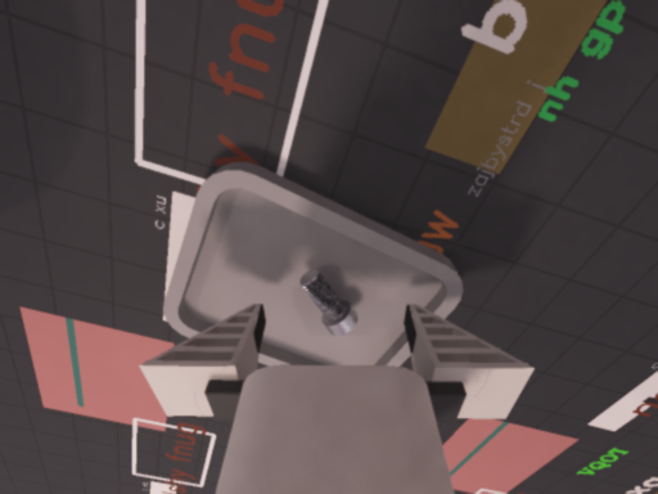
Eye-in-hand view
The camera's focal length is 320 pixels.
(1) Looking at this photo, is the surface at (612, 336) or the surface at (257, 308) farther from where the picture was taken? Tell me briefly.
Solution: The surface at (612, 336) is farther.
(2) Between the tray near (288, 247) and the surface at (176, 73), which is at greater depth? Tell me briefly.
Solution: The tray near (288, 247), by depth.
(3) Am I right that the surface at (95, 461) is closer to the camera than the surface at (238, 230), or not? Answer yes or no.
Solution: No.
(4) depth from camera for the bolt near (329, 304)
Tell me briefly.
Solution: Somewhere near 16.7 centimeters.
(5) Range to the surface at (55, 147)? Tell me briefly.
Solution: It's 14.7 centimeters away.
